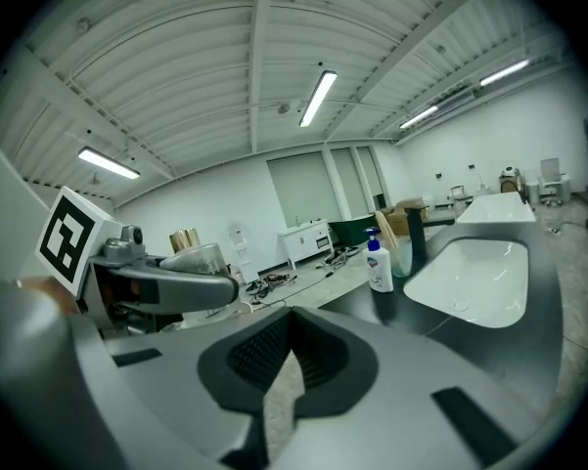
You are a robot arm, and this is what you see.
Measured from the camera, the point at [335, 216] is 3.6 m away.
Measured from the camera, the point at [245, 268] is 2.7 m away.
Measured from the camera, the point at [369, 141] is 3.7 m away.
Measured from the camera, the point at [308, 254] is 2.9 m away.
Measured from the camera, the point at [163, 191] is 2.5 m away.
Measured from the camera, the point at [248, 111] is 1.8 m away.
